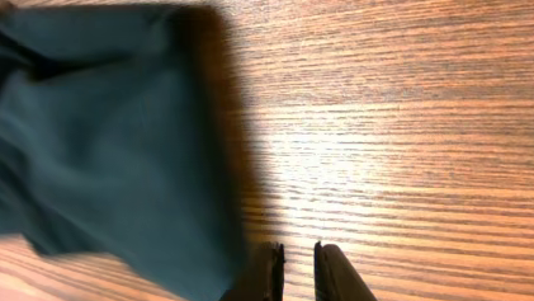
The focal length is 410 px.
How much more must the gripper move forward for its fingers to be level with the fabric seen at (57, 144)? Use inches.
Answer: 4.4 inches
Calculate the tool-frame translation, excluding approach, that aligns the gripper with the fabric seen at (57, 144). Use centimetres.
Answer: left: 12.4 centimetres and down: 3.2 centimetres
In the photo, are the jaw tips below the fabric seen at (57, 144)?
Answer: yes
